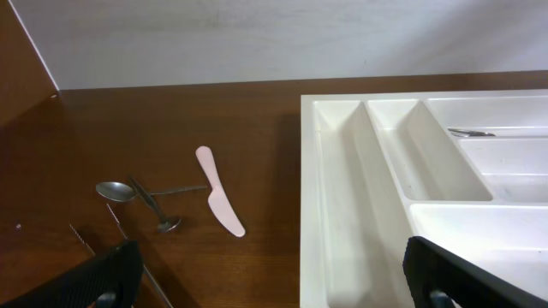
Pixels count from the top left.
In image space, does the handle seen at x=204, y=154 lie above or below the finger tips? above
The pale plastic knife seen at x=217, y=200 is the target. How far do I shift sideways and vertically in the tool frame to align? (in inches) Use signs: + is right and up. [-2.7, -4.7]
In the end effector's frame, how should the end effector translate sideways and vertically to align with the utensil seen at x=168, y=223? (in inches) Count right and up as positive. [-4.6, -5.1]
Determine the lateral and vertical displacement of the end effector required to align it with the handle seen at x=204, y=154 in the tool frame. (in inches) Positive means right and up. [-4.1, -4.1]
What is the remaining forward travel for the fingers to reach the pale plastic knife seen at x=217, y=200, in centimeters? 19.9
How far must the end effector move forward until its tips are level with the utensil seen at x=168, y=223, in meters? 0.168
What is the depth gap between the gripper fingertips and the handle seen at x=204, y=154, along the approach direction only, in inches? 11.4
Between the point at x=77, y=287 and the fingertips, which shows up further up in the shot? the fingertips
